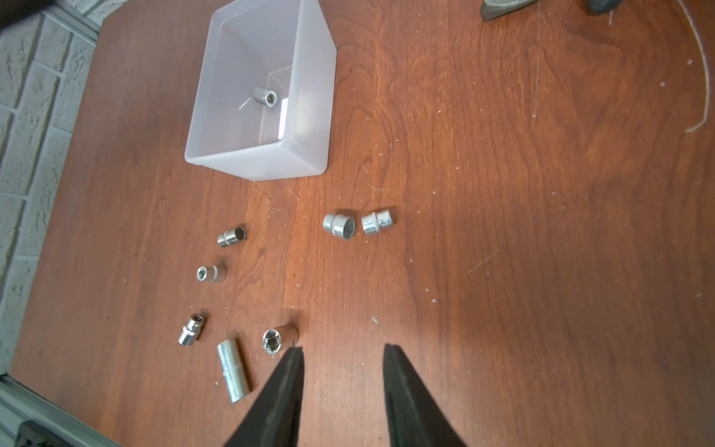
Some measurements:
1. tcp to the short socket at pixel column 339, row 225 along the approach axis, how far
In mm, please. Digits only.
117
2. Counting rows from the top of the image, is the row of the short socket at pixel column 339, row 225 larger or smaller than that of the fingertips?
smaller
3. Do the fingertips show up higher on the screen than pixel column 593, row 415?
yes
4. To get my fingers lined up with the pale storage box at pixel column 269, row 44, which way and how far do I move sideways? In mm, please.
left: 83
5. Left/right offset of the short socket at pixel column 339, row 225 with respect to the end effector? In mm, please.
left: 7
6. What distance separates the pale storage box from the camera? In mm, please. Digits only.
266
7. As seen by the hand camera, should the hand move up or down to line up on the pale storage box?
up
